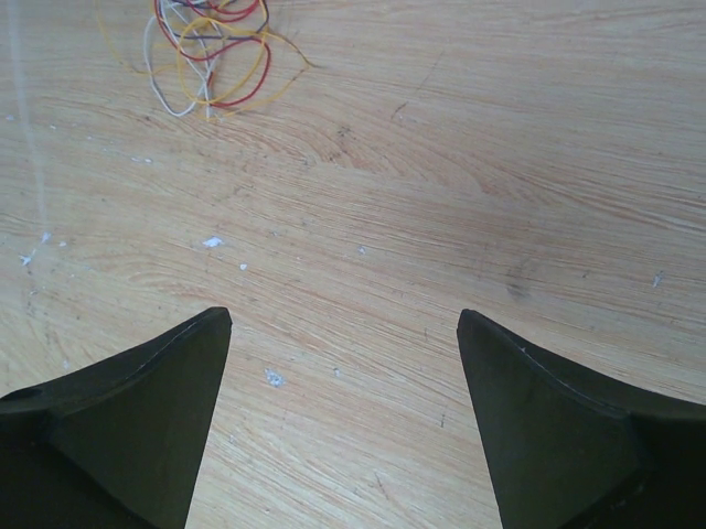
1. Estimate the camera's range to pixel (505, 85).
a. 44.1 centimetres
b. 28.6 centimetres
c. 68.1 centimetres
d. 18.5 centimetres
b. 28.6 centimetres
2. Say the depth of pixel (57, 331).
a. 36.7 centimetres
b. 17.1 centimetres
a. 36.7 centimetres
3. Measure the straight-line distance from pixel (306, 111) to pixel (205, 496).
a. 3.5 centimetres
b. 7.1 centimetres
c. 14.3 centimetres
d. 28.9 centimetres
d. 28.9 centimetres
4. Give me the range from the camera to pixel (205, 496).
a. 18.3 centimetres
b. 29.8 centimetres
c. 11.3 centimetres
b. 29.8 centimetres
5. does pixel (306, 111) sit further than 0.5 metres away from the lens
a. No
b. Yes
a. No
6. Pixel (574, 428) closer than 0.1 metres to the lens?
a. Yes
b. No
a. Yes
